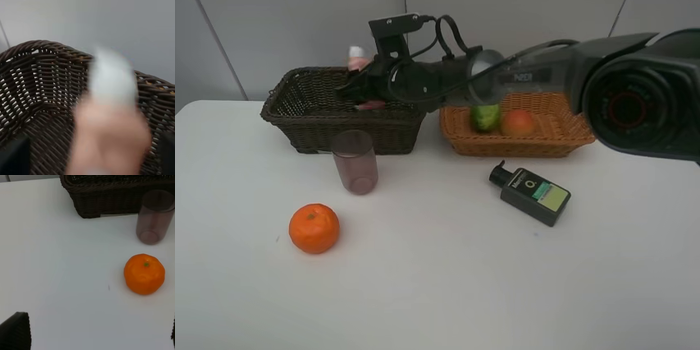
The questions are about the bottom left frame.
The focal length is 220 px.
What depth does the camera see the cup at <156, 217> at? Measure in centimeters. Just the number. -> 43.1
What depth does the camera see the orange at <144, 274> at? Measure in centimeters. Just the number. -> 39.2
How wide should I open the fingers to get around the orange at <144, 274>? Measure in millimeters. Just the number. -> 74
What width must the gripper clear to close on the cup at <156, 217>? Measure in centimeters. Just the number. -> 6.6
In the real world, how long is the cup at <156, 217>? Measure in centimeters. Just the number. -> 11.4
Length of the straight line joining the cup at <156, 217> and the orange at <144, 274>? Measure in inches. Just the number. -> 4.7
